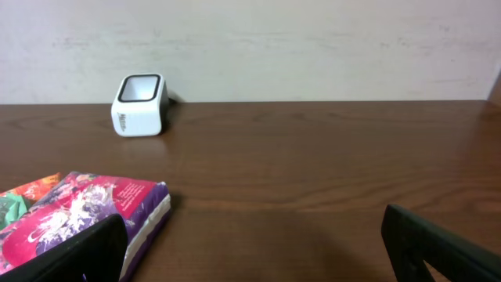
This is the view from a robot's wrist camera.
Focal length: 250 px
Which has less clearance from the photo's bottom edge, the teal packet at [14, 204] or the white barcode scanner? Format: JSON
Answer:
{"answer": "the teal packet"}
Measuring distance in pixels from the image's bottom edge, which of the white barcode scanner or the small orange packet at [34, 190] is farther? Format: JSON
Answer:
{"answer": "the white barcode scanner"}
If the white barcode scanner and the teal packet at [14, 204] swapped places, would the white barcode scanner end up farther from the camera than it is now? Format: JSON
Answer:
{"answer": "no"}
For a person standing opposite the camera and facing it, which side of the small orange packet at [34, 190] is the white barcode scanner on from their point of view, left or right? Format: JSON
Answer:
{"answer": "left"}
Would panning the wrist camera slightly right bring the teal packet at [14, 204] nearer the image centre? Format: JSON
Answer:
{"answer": "no"}
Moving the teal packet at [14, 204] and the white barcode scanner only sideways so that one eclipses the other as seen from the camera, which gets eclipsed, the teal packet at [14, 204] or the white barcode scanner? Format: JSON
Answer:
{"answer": "the white barcode scanner"}
